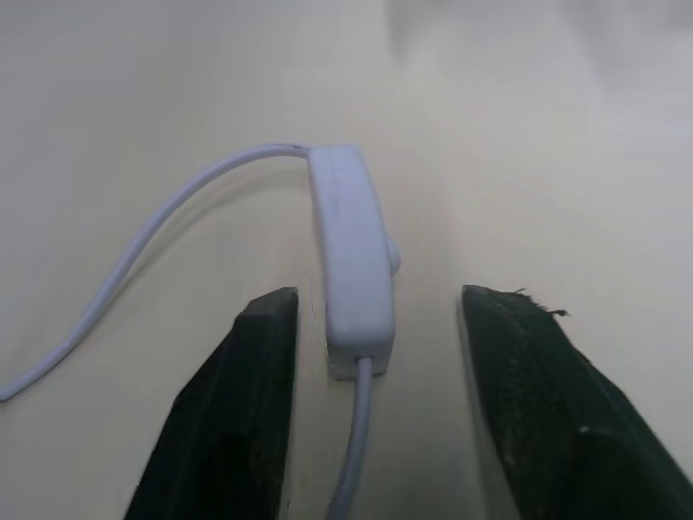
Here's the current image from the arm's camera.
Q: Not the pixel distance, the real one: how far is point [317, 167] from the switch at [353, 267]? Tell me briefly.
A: About 3.1cm.
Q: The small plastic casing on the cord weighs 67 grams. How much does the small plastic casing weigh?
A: 67 grams
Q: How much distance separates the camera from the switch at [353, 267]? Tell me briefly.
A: Close to 9.0cm.
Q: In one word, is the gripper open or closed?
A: Open
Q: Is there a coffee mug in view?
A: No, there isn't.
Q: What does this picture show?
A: A white plastic box with a cord coming out of each end lies on a pale surface between two dark gripper fingers.
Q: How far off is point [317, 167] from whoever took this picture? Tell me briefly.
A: Maybe 10.7cm.
